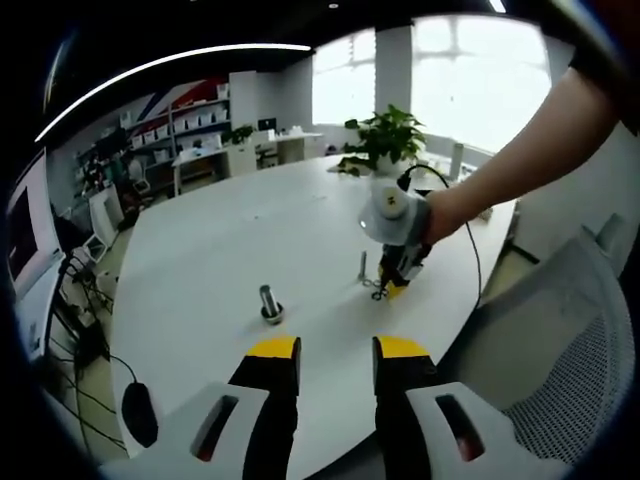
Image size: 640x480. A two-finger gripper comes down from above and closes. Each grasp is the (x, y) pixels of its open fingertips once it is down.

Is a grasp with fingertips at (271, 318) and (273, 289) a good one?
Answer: Yes

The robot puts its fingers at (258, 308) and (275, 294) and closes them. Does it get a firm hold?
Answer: Yes

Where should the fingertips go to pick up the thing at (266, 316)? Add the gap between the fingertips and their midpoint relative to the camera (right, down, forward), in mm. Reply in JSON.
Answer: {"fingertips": [[250, 313], [289, 297]], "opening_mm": 64, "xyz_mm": [-93, 91, 297]}

